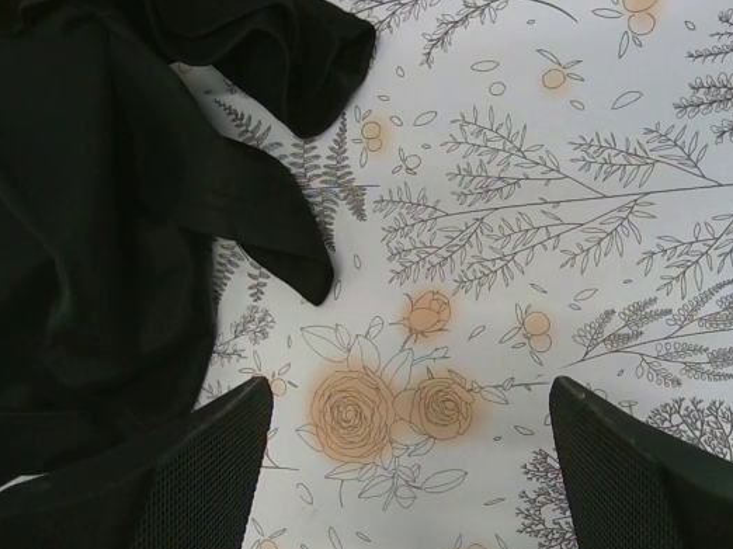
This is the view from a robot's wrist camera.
which way do i move the gripper sideways to line up with the floral table cover at (590, 179)?
Answer:
Right
Compared to the black cloth at (103, 184), is the floral table cover at (590, 179) more to the left or to the right in this photo?
Answer:
Right
